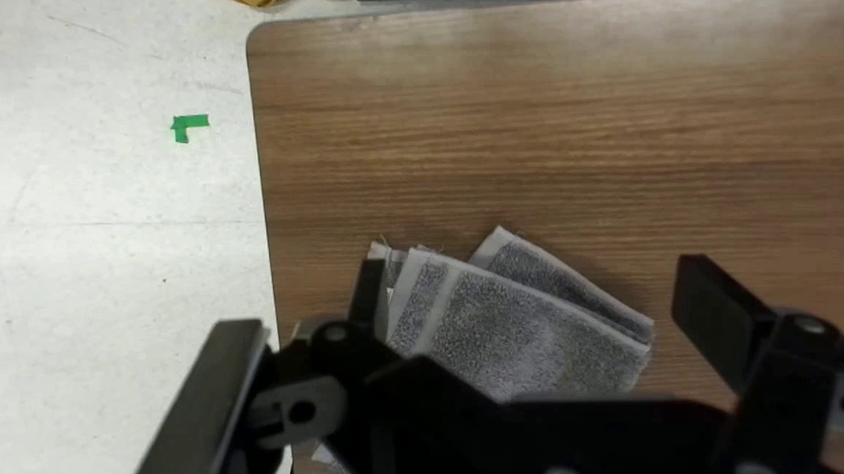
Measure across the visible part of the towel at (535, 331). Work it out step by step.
Real size ≈ 20.8 cm
Edges: (371, 251), (636, 380)
Size in the image = sqrt((636 - 371)^2 + (380 - 251)^2) = 295 px
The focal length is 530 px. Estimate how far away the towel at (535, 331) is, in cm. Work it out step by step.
Distance from the camera = focal length * real size / size in the image = 530 * 20.8 / 295 = 37.4 cm
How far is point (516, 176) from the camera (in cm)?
35.9
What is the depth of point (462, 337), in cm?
37.7
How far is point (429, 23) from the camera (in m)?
0.34
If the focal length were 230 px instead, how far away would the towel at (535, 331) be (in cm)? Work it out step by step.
Distance from the camera = focal length * real size / size in the image = 230 * 20.8 / 295 = 16.2 cm
